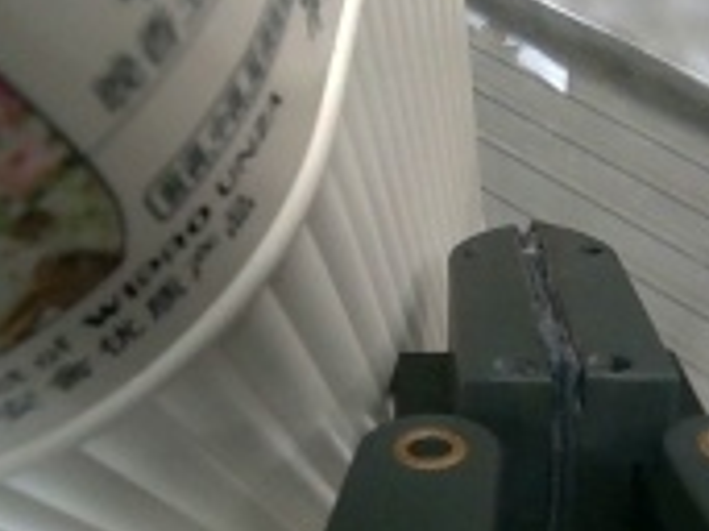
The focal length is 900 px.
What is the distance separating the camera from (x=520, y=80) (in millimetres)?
201

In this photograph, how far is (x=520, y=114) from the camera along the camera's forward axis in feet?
0.646

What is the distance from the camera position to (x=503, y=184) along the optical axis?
0.189 metres

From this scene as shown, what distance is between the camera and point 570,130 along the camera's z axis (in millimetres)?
193

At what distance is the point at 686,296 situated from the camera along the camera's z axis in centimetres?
17.2
